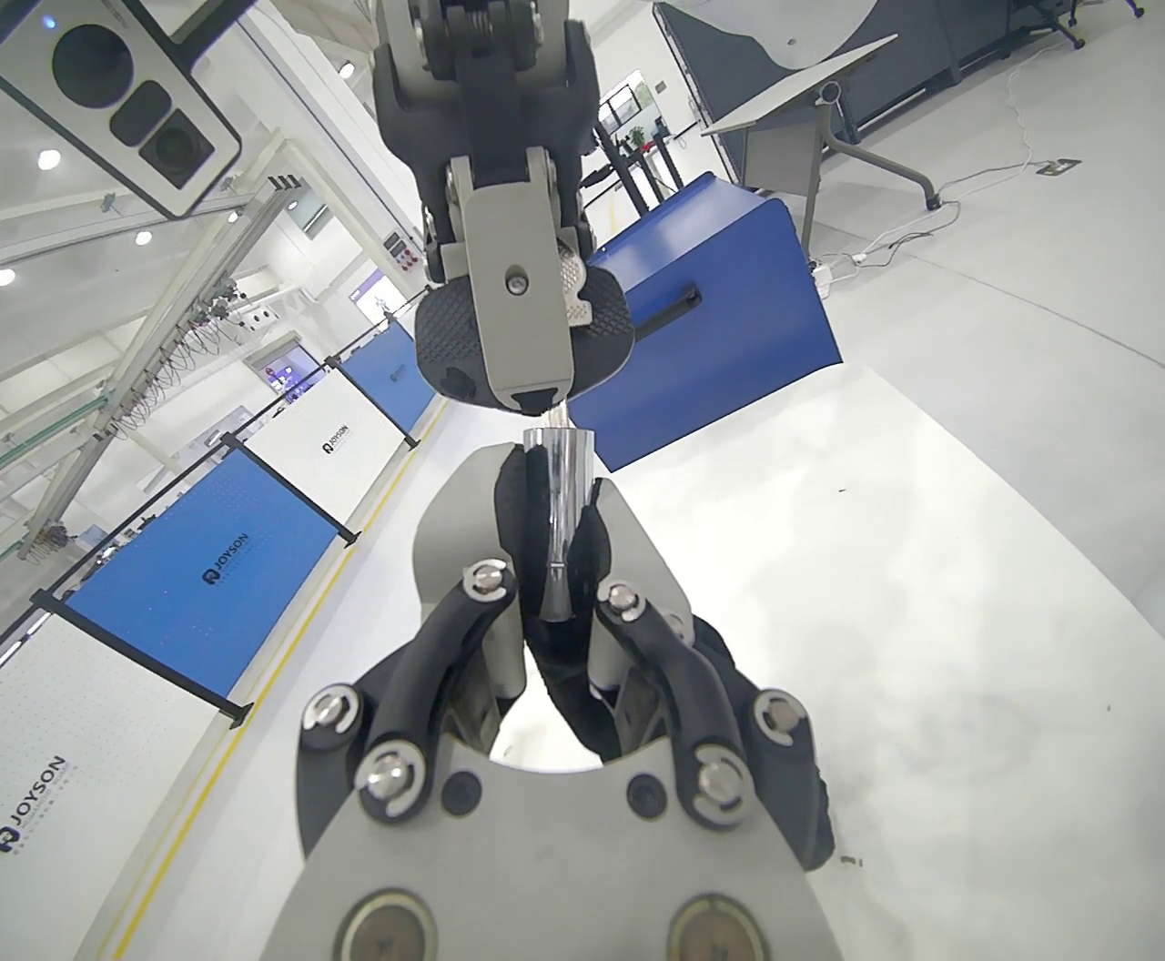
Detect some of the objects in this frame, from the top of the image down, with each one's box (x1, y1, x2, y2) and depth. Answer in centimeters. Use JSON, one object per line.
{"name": "white folding table", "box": [702, 34, 941, 257], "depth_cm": 198.2}
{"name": "blue barrier panel", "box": [570, 174, 841, 470], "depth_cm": 57.7}
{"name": "blue barrier panel", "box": [341, 323, 434, 431], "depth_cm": 471.6}
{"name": "white barrier panel", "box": [247, 371, 402, 522], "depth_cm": 376.9}
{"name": "blue barrier panel", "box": [66, 452, 336, 696], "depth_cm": 253.5}

